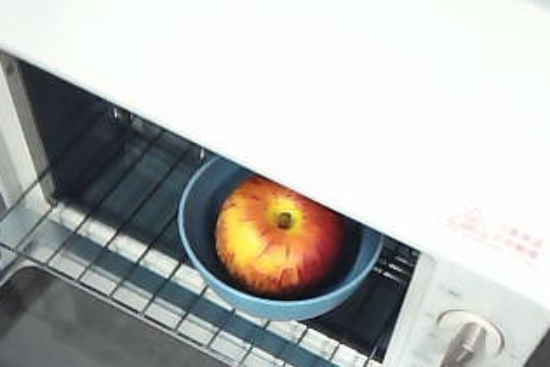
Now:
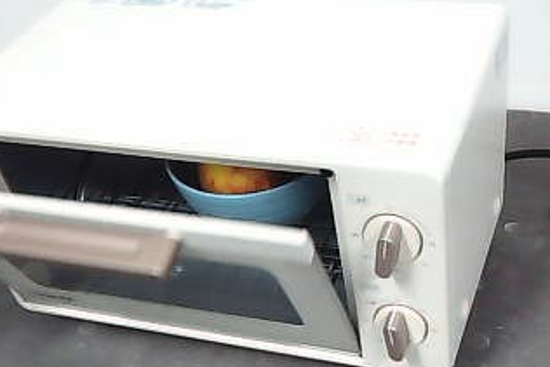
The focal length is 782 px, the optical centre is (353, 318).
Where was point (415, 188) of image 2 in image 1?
[519, 308]
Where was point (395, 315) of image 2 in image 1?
out of view
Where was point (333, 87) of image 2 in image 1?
[451, 129]
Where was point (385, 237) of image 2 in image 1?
[468, 344]
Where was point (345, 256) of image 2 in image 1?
[407, 323]
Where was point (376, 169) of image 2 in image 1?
[486, 278]
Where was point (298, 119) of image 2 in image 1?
[406, 169]
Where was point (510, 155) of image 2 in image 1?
out of view
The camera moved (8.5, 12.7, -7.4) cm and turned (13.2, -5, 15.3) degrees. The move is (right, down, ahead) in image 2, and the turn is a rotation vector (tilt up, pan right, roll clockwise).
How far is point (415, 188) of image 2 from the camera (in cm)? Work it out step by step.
In image 1: (519, 308)
Lens distortion: small
Without the rotation = (519, 308) rotated by (-13.2, 5, -15.3) degrees = (611, 435)
Shift in y = 435 - 188 = 247 px
Pixels from centre = 435 - 318 = 117 px
Depth = (focal length * move down - pixels from centre * move ahead) / shift = (782 * 12.7 - 117 * (-7.4)) / 247 = (9931.4 - (-865.8)) / 247 = 10797.2 / 247 = 43.7 cm
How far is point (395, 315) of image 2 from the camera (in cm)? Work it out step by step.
In image 1: out of view, so can't triangulate
Estimated depth ~ 50.8 cm
